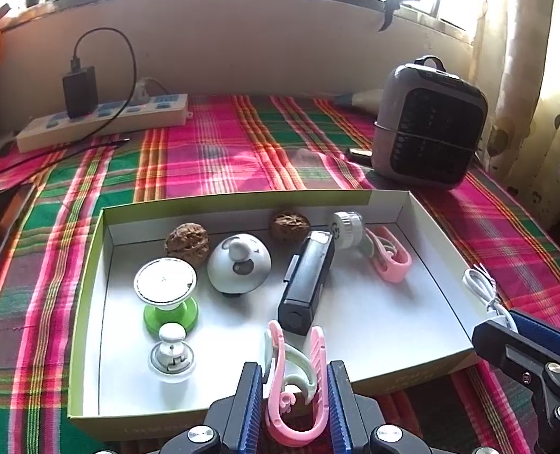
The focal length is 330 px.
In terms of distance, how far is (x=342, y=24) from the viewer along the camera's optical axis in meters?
0.49

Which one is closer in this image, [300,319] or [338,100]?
[300,319]

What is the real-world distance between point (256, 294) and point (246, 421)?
0.404 ft

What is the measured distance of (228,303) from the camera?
193mm

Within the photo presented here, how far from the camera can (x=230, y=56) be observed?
1.620 ft

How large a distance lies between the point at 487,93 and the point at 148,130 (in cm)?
53.4

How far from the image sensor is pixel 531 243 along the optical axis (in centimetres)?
30.8

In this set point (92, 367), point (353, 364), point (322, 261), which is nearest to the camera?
point (92, 367)

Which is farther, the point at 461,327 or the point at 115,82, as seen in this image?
the point at 115,82

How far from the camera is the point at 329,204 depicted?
25.0 centimetres

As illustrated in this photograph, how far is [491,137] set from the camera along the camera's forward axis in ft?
1.44

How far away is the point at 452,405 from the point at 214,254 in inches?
6.96

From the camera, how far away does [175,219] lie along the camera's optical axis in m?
0.22

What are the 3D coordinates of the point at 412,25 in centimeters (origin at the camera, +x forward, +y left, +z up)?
(50.1, -23.9, 40.0)

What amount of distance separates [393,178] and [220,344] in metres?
0.26

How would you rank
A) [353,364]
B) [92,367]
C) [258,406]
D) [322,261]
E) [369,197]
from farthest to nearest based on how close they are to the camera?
[369,197] > [322,261] > [353,364] > [92,367] > [258,406]

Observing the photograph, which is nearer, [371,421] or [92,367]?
[371,421]

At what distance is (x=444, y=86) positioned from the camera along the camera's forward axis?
0.895ft

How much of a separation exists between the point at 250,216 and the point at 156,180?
118 mm

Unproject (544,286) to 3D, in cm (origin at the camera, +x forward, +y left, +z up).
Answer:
(25.1, -27.2, -4.7)

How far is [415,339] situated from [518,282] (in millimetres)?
155

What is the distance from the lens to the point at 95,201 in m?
0.27

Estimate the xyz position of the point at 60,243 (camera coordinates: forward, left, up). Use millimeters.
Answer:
(222, 178, -5)
